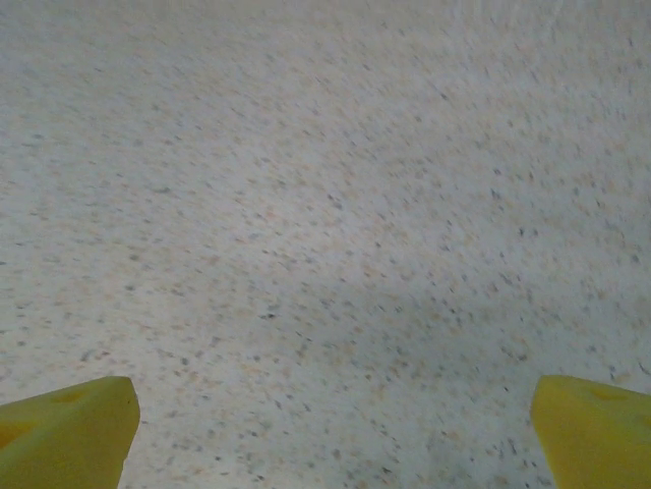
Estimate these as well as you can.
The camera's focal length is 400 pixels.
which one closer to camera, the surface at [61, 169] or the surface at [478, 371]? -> the surface at [478, 371]
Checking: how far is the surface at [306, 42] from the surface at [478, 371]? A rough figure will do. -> 250 millimetres
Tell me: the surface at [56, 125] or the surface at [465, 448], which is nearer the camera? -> the surface at [465, 448]
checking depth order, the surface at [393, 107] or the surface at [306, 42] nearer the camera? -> the surface at [393, 107]
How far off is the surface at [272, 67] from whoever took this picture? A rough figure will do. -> 278 millimetres
